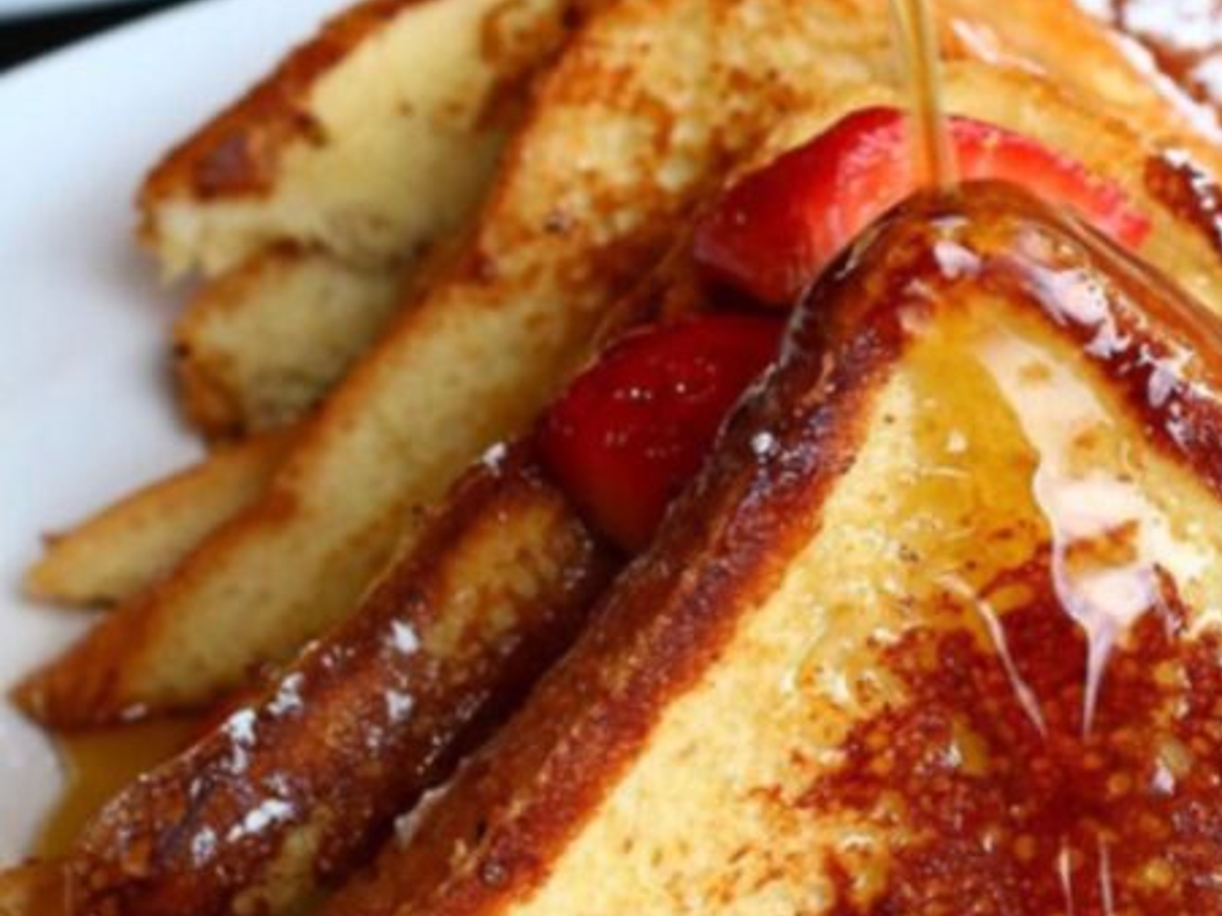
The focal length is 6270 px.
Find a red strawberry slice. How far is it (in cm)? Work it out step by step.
Position in the image: (871, 182)
Opposite edges: (694, 234), (1123, 191)
Span in the image = √((1123 − 694)² + (234 − 191)²) = 431 px
Physical span ≈ 3.1 cm
Distance from the camera = focal length × physical span / span in the image = 6270 × 3.1 / 431 = 45.1 cm
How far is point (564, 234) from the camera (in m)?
0.494
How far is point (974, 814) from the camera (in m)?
0.434
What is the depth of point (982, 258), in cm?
42.2
